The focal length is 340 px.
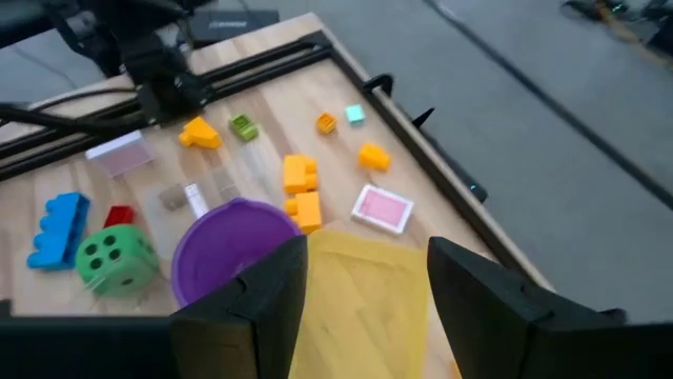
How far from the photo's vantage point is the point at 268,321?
0.067 m

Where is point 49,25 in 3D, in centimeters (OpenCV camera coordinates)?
(-71.1, -41.0, 84.1)

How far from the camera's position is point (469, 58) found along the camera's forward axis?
2152 millimetres

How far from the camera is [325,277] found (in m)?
0.553

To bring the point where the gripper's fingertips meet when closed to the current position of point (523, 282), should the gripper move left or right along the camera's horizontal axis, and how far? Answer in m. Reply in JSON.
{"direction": "right", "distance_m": 0.030}

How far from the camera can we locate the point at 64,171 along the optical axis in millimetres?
652

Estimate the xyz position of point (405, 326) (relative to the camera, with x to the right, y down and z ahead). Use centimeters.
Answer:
(10.2, 20.3, 51.5)

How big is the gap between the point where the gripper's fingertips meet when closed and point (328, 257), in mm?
471

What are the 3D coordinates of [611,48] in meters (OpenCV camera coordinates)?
(1.782, -0.928, 2.209)

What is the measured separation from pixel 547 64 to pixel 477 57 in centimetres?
43.1

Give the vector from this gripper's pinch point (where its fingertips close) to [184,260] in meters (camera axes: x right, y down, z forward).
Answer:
(-0.206, 0.069, 0.327)

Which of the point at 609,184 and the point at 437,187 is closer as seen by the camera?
the point at 437,187

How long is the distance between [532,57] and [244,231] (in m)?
2.351

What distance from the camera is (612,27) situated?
2.315 metres

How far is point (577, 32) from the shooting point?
2.298 meters

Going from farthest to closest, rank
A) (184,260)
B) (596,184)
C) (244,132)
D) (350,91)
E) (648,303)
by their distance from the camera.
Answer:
(596,184) > (648,303) > (350,91) > (244,132) > (184,260)

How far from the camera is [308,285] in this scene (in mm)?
546

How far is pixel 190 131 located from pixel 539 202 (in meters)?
1.593

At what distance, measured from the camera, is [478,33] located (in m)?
2.283

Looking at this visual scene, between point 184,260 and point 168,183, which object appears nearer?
point 184,260

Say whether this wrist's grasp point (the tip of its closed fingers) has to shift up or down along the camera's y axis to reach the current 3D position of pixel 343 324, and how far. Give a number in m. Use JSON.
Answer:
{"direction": "down", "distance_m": 0.182}

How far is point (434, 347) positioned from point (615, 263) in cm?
144.9

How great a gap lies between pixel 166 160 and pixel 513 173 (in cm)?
160.8

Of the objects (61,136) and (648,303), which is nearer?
(61,136)

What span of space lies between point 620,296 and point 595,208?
410 millimetres

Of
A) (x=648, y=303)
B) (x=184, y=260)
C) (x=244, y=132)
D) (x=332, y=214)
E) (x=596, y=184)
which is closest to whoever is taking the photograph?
(x=184, y=260)

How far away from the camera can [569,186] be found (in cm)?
167.6
